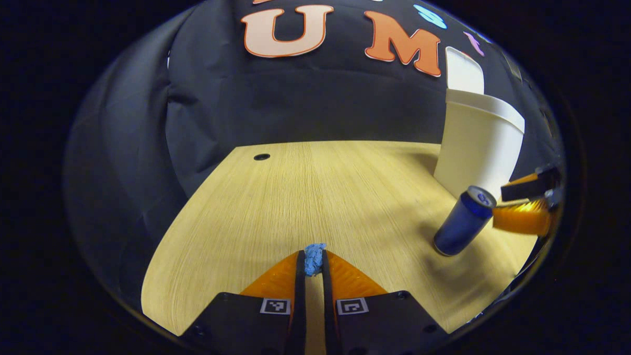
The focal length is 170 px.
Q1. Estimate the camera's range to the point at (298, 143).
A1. 0.608 metres.

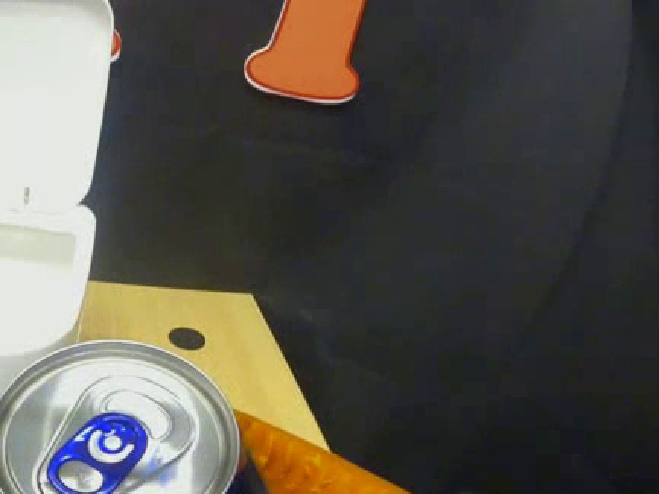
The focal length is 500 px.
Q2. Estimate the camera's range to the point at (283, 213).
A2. 0.690 metres.

